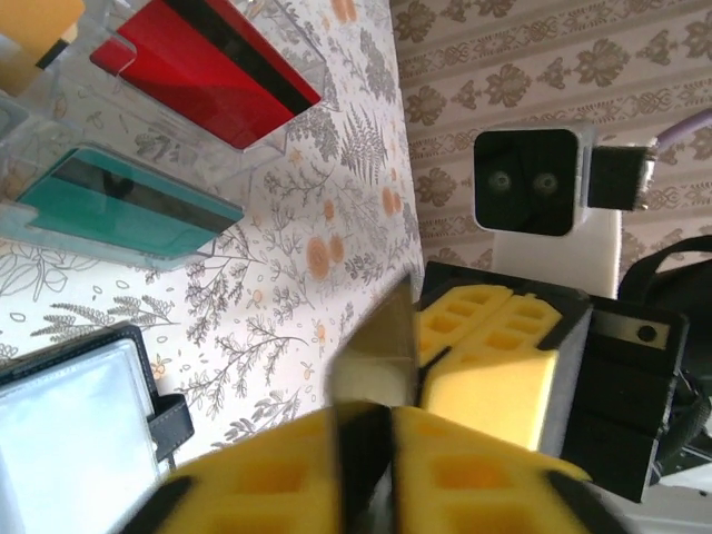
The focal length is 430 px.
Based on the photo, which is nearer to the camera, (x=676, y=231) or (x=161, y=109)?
(x=161, y=109)

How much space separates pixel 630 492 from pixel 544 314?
2.75 inches

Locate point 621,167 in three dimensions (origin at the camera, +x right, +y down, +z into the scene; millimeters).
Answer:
(93, -36, 153)

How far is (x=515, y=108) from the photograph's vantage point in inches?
27.11

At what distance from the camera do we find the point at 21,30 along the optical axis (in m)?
0.115

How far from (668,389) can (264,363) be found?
0.784 feet

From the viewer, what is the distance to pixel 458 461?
69 millimetres

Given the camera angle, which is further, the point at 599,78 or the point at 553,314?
the point at 599,78

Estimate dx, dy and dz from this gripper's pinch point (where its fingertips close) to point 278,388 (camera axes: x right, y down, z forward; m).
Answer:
(-0.062, 0.056, 0.228)

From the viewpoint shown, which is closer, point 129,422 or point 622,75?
point 129,422

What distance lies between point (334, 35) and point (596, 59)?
16.39 inches

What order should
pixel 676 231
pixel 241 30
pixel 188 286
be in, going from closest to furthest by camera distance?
pixel 241 30, pixel 188 286, pixel 676 231

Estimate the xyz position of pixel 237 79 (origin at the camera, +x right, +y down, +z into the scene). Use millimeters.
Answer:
(-53, -81, 185)

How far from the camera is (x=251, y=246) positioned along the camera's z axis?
30.7cm

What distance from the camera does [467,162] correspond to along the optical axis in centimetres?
72.9

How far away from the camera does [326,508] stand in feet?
0.186

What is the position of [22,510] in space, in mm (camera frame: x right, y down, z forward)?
(-122, 87, 155)

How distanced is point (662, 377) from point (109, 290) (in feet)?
0.764

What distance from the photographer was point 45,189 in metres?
0.150

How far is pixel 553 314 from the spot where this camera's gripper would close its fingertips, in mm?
78

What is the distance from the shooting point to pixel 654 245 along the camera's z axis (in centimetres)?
62.9

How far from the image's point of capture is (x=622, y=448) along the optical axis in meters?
0.149

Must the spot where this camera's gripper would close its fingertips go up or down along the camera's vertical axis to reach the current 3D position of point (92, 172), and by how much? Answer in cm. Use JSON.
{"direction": "up", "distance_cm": 6.8}

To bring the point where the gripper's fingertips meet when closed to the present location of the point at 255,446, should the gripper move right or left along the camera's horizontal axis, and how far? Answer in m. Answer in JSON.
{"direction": "left", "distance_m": 0.019}

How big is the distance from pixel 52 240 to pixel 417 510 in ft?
0.607

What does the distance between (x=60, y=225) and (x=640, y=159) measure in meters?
0.217

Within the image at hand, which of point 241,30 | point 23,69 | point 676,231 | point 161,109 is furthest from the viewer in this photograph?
point 676,231
